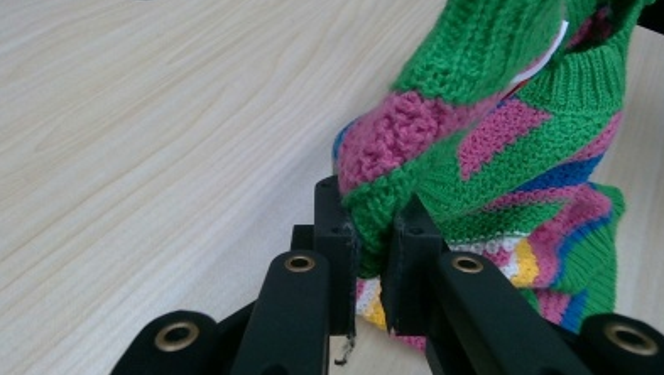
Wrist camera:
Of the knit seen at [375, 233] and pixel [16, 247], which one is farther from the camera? Pixel [16, 247].
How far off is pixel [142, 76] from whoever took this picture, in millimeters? 247 millimeters.
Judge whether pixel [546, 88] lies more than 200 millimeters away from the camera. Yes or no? No.
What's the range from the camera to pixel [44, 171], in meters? 0.201 meters.
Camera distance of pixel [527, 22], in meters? 0.078 meters.
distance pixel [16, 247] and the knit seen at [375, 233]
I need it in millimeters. 189 millimeters.
